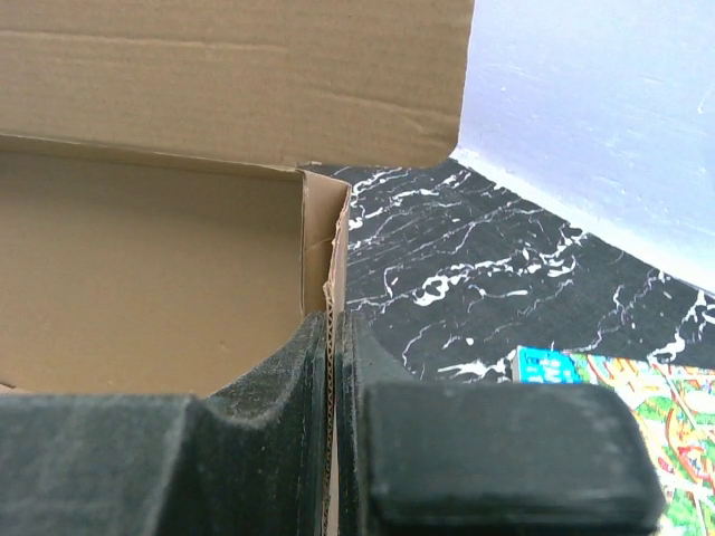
Question: Verify: the spot at pixel [578, 515] has smaller depth from the camera than the spot at pixel [98, 287]. (Y/N)
Answer: Y

Question: Which is nearer in depth, the spot at pixel [63, 302] or the spot at pixel [406, 243]?
Answer: the spot at pixel [63, 302]

Question: the spot at pixel [627, 30] further from lens than the spot at pixel [486, 26]
(Y/N)
Answer: N

Question: What depth would a depth sensor at the camera report for the spot at pixel [578, 185]? Round it. Don't use digits.
Answer: forty-six centimetres

Question: distance the spot at pixel [578, 185] and the spot at pixel [627, 30]
Round it. Don't use digits.
Answer: fourteen centimetres

